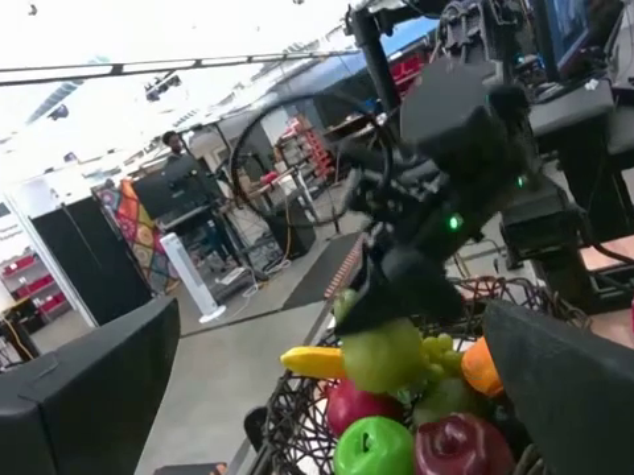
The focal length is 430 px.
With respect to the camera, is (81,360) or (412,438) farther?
(412,438)

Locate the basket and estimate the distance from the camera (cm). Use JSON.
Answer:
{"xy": [293, 409], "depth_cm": 47.1}

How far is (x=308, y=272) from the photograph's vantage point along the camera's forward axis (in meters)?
3.822

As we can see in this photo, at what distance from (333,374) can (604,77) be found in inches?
37.31

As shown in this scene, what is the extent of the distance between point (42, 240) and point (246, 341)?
2.989 metres

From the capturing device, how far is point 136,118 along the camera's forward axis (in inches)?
194.61

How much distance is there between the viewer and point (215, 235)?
440.8 centimetres

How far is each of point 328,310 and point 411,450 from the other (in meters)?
2.443

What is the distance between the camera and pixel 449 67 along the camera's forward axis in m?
0.311

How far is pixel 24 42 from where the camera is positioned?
9.744 feet

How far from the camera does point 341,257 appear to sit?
3796 millimetres

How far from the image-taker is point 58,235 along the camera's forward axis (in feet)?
15.317

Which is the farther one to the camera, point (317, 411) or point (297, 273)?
point (297, 273)

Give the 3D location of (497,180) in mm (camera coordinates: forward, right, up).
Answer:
(342, 141, 45)

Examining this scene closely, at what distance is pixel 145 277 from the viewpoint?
514.1cm

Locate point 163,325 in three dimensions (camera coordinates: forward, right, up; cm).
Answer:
(9.4, -3.5, -2.0)

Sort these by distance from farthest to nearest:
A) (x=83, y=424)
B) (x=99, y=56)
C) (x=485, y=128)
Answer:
1. (x=99, y=56)
2. (x=485, y=128)
3. (x=83, y=424)

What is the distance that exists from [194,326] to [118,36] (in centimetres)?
261.8
